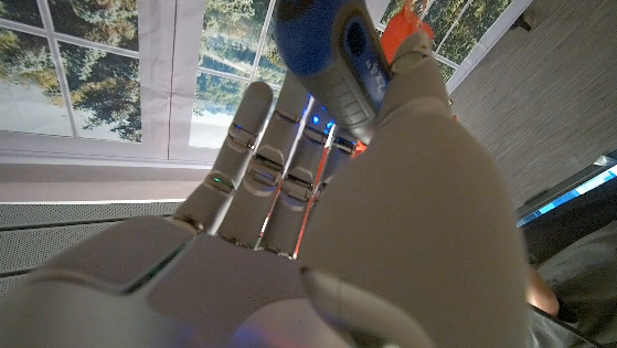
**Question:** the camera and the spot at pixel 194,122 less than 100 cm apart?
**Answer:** Yes.

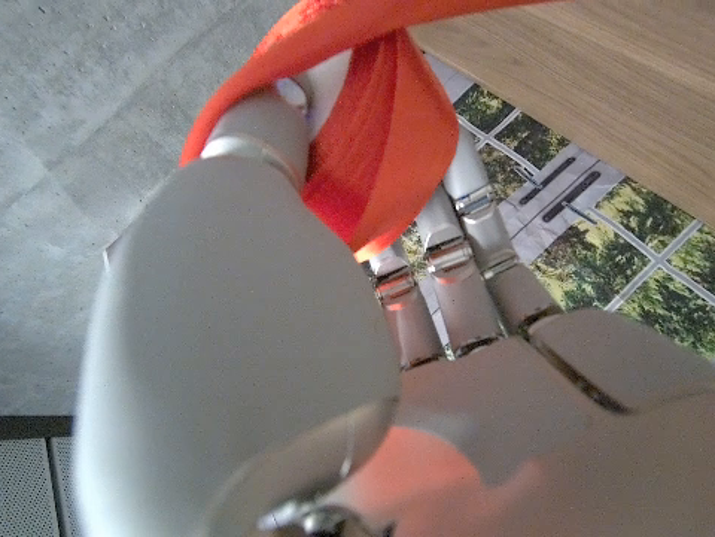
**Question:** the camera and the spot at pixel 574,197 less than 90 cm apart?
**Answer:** Yes.

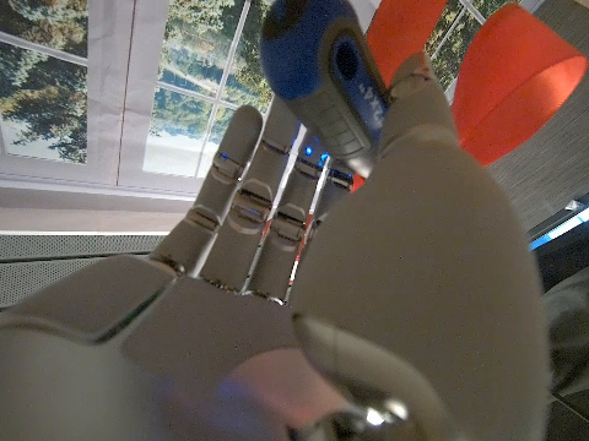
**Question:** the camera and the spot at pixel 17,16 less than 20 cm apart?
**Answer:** No.

